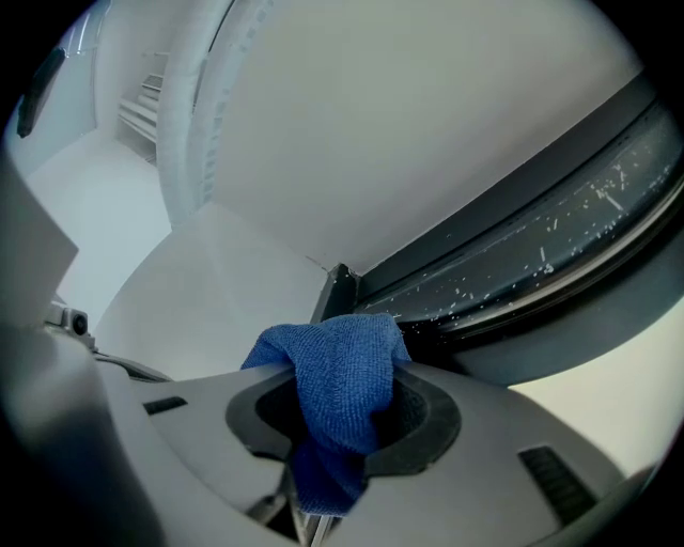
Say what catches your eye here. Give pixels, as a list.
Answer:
- cloth (340, 384)

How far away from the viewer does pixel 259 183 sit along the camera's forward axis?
178 millimetres

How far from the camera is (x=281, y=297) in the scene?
229 mm

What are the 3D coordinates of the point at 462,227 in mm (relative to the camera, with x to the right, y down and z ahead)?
(114, -44, 130)

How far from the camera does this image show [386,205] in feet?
0.578

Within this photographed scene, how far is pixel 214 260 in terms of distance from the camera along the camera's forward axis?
190mm

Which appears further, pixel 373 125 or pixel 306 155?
pixel 306 155

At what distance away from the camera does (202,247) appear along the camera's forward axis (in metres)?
0.186

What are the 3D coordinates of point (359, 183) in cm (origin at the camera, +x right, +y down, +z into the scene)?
(1.9, -9.9, 16.2)

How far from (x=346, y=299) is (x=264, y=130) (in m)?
0.236

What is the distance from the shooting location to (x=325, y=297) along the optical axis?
23.3cm

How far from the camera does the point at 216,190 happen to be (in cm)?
19.1

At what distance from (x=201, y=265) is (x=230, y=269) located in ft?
0.132

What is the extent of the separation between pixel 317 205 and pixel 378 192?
76mm

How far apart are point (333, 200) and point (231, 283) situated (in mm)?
173

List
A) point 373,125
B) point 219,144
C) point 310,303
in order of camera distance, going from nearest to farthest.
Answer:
point 373,125 < point 219,144 < point 310,303

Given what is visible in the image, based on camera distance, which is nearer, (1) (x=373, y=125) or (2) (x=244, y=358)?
(1) (x=373, y=125)

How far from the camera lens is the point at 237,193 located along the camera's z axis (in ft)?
0.635
